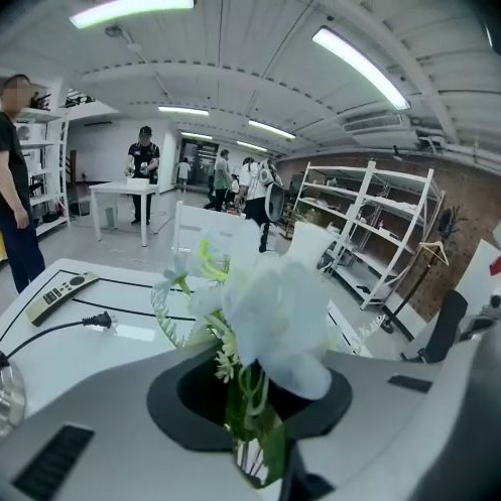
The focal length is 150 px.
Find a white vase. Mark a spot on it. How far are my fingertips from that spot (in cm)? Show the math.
Where the fingertips would meet: pixel (251, 330), depth ≈ 11.0 cm
White vase: pixel (311, 239), depth ≈ 18.9 cm
Forward = object depth - fingertip depth = 18.9 - 11.0 = 7.9 cm
Right of the fingertips ≈ 8.6 cm
Down from the fingertips ≈ -8.2 cm
Straight-line distance = √(forward² + right² + down²) = √(7.9² + 8.6² + (-8.2)²) = 14.3 cm
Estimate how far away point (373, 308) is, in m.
1.816
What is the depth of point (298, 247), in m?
0.204
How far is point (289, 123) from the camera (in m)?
2.938
